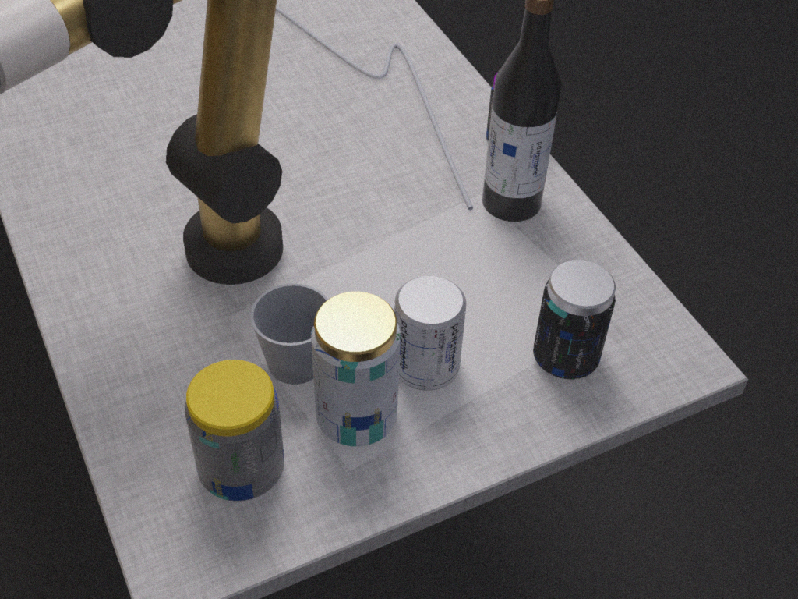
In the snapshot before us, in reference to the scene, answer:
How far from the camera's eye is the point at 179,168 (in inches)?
45.96

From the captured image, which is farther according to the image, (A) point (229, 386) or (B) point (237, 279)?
(B) point (237, 279)

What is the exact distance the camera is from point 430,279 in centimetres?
110.8

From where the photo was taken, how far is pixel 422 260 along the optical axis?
1279mm

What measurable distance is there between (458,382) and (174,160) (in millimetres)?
398

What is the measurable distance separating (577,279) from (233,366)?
0.364 m

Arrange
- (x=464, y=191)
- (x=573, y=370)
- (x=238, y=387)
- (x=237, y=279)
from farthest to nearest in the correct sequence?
(x=464, y=191) > (x=237, y=279) > (x=573, y=370) > (x=238, y=387)

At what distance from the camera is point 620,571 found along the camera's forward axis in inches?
71.82

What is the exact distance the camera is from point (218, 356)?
3.851 ft

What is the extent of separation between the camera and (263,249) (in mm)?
1237

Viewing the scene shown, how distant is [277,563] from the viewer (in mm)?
1007

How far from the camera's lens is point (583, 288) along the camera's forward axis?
3.573ft

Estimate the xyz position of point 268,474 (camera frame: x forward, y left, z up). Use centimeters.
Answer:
(103.4, 12.8, -17.1)

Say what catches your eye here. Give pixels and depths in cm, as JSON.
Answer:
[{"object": "can", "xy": [429, 331], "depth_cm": 107.0}]

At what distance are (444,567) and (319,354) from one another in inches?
36.40

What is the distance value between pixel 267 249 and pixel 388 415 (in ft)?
0.907

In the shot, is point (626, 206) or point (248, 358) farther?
point (626, 206)

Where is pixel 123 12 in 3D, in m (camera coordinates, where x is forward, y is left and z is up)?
(0.968, 0.252, 0.263)
